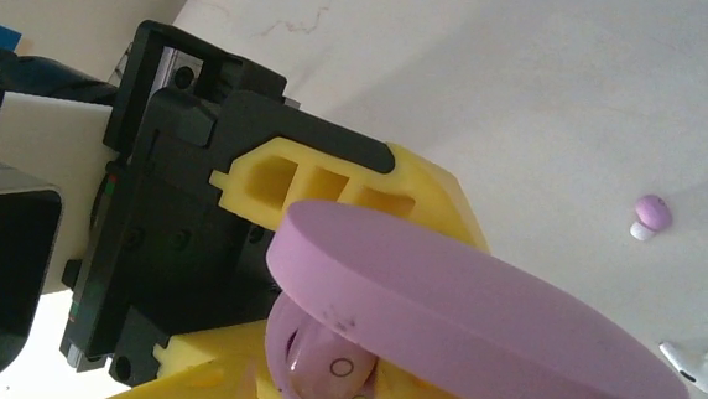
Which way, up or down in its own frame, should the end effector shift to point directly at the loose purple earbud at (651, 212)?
Down

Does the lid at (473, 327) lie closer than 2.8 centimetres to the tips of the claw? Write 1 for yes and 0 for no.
0

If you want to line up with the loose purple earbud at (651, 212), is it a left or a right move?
Right

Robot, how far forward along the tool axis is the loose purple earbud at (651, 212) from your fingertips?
~18.9 centimetres

